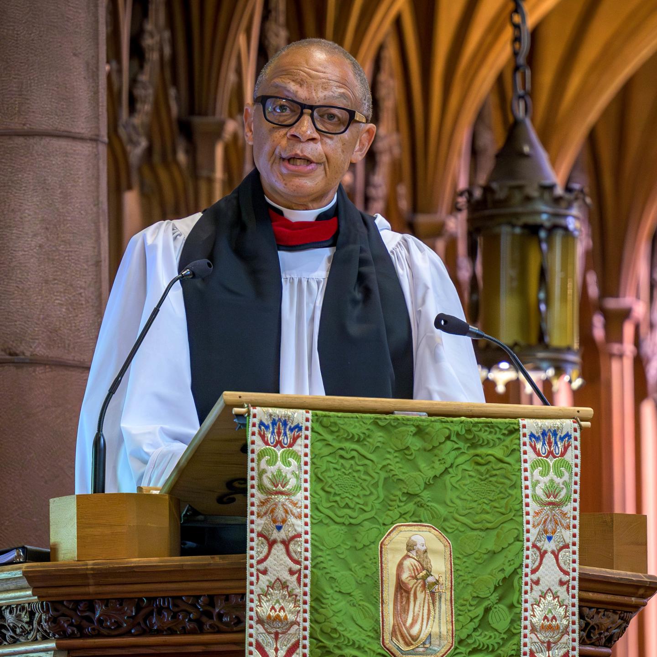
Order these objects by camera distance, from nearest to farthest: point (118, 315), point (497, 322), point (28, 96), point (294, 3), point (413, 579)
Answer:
point (413, 579)
point (118, 315)
point (28, 96)
point (497, 322)
point (294, 3)

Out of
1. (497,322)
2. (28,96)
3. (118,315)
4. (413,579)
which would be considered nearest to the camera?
(413,579)

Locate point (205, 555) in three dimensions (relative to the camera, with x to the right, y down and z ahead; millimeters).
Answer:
(-225, 418, 4372)

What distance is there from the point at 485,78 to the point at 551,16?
2340 mm

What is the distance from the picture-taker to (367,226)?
258 inches

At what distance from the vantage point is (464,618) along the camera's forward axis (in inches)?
169

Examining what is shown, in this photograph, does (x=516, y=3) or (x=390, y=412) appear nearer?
(x=390, y=412)

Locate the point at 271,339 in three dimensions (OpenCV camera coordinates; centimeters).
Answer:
(-14, 3, 588)

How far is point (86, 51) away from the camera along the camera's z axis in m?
8.80

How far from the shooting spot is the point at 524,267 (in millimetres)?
13795

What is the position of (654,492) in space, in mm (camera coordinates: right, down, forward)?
(4512, 2264, 32955)

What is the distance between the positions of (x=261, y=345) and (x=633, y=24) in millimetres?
21467

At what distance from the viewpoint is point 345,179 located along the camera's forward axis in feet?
86.2

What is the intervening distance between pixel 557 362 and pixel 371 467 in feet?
30.8

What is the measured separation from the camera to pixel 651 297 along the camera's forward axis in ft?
114

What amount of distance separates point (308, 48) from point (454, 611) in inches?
87.2

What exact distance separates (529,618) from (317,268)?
2.02m

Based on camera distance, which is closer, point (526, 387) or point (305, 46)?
point (305, 46)

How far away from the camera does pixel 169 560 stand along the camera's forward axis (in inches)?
166

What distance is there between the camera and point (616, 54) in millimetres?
26879

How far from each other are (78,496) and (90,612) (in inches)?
8.7

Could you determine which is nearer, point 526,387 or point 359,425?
point 359,425

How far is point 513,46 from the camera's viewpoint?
14613mm
